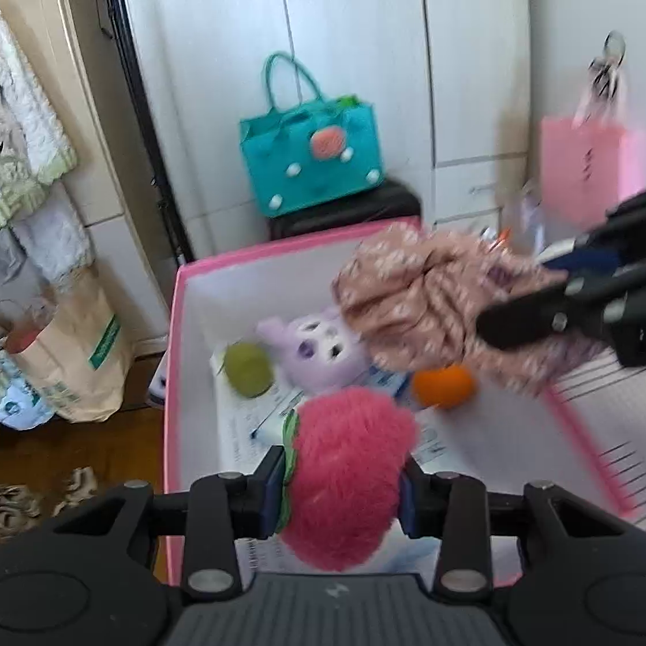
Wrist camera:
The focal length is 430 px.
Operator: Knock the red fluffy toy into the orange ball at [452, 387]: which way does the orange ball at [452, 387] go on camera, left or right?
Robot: right
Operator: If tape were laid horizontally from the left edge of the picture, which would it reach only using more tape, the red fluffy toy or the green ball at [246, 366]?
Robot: the red fluffy toy
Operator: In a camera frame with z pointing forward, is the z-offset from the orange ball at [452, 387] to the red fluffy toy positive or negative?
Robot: negative
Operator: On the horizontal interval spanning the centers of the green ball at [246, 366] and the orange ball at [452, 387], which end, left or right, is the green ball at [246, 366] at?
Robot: left
